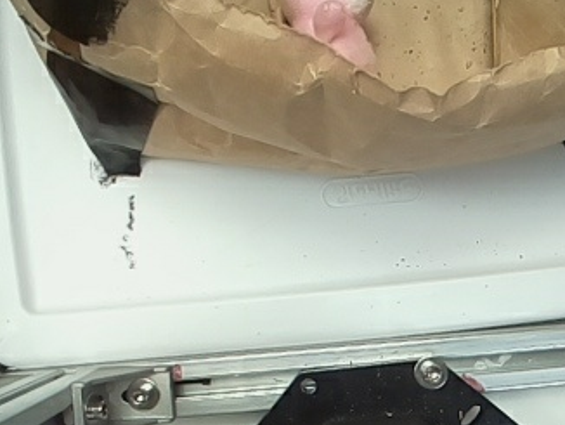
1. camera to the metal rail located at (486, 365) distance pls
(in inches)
10.6 in
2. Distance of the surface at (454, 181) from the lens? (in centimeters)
28.1 cm
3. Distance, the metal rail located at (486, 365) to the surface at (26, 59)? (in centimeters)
27.9 cm
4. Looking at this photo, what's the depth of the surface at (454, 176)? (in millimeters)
282 mm
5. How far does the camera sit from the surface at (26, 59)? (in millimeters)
304 mm
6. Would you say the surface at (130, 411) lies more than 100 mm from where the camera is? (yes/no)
yes
